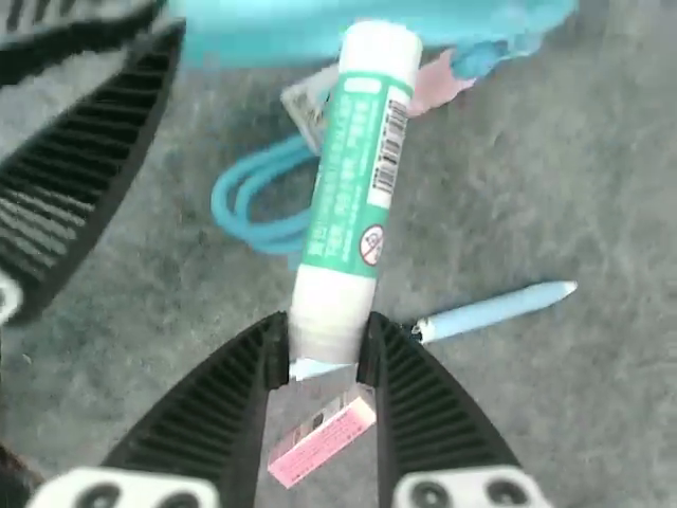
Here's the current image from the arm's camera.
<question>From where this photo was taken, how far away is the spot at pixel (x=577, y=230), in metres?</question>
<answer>About 0.221 m</answer>
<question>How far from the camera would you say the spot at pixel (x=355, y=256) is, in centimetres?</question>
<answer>About 12.9 cm</answer>
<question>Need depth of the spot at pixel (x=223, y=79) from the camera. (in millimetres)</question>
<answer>About 198 mm</answer>
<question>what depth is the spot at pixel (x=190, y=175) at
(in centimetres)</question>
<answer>About 20.7 cm</answer>
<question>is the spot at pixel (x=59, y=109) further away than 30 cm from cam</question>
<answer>Nope</answer>
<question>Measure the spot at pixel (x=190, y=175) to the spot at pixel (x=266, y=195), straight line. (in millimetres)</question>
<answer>About 33 mm</answer>
